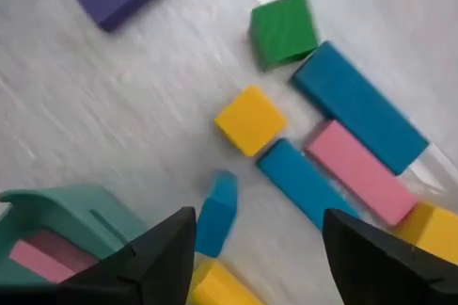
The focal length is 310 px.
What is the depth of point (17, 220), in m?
0.178
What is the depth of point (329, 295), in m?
0.215
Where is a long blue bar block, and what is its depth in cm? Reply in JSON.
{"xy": [358, 105], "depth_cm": 18.4}
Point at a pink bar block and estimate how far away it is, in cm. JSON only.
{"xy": [361, 171], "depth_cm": 18.9}
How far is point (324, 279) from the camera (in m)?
0.214
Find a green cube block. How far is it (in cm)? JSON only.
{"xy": [283, 32], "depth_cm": 16.4}
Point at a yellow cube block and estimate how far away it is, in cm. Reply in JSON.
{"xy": [251, 120], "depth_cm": 17.0}
